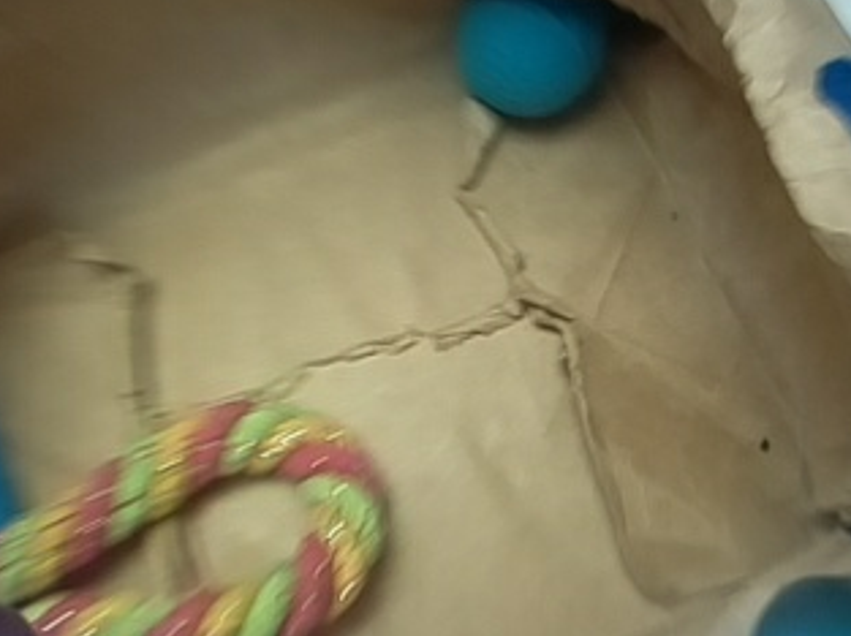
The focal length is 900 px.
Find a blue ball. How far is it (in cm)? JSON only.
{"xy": [531, 50], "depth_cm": 22.7}
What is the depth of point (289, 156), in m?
0.255
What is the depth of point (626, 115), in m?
0.253
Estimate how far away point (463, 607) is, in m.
0.219
